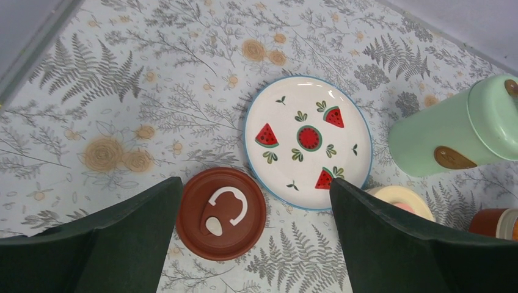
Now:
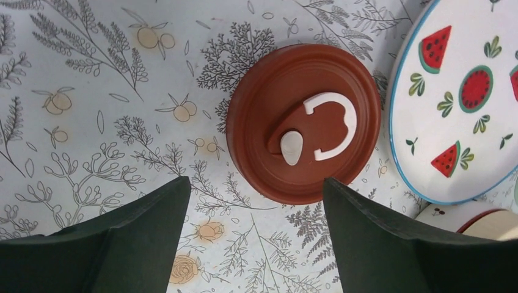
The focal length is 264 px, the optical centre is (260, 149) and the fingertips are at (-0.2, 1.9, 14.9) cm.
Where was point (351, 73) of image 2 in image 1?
[226, 174]
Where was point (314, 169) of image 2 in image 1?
[236, 231]
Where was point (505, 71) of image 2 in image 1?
[319, 120]
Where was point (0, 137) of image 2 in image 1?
out of view
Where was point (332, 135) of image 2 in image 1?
[234, 208]
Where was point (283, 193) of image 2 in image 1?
[227, 254]
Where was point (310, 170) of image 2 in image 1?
[234, 232]
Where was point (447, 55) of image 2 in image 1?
[276, 134]
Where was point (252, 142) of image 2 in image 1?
[193, 235]
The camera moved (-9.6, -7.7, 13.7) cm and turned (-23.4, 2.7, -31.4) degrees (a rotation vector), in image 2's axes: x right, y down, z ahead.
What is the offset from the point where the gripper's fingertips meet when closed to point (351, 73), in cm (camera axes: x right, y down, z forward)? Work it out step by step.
Match in image 1: (226, 174)
Lens distortion: small
With the camera's turn undone = (226, 174) rotated by (23.4, -2.7, 31.4) degrees = (233, 42)
Parallax in x = 233 - 351 = -118 px
Pixels from centre = 233 - 260 = -27 px
Depth = (focal length * move right - pixels from centre * move ahead) / parallax = (264 * (-9.6) - (-27) * 13.7) / (-118) = (-2534.4 - (-369.9)) / (-118) = -2164.5 / (-118) = 18.3 cm
Right of the camera = (x - centre x) * depth / focal length = (351 - 260) * 18.3 / 264 = 6.3 cm
Down from the camera = (y - centre y) * depth / focal length = (73 - 149) * 18.3 / 264 = -5.3 cm
Offset = (right, down, depth) - fingertips = (6.3, -5.3, 18.3) - (-0.2, 1.9, 14.9) = (6.5, -7.2, 3.4) cm
Is that point where the fingertips would close? no
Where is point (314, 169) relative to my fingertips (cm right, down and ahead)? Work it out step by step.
Match in image 1: (236, 231)
Lens distortion: small
With the camera's turn undone = (236, 231) rotated by (23.4, -2.7, 31.4) degrees = (215, 99)
Parallax in x = 215 - 314 = -99 px
Pixels from centre = 215 - 260 = -45 px
Depth = (focal length * move right - pixels from centre * move ahead) / parallax = (264 * (-9.6) - (-45) * 13.7) / (-99) = (-2534.4 - (-616.5)) / (-99) = -1917.9 / (-99) = 19.4 cm
Right of the camera = (x - centre x) * depth / focal length = (314 - 260) * 19.4 / 264 = 4.0 cm
Down from the camera = (y - centre y) * depth / focal length = (169 - 149) * 19.4 / 264 = 1.5 cm
Offset = (right, down, depth) - fingertips = (4.0, 1.5, 19.4) - (-0.2, 1.9, 14.9) = (4.2, -0.4, 4.5) cm
Is that point where the fingertips would close? no
